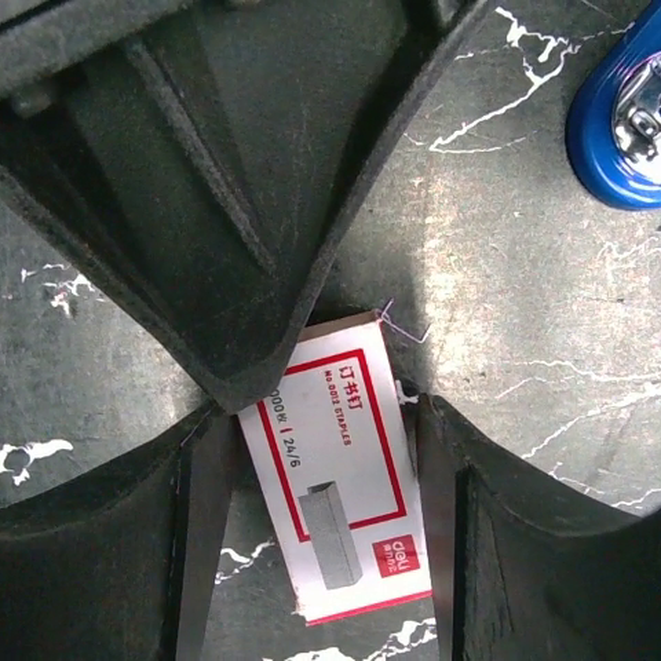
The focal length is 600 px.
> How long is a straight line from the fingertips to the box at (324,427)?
Roughly 6 mm.
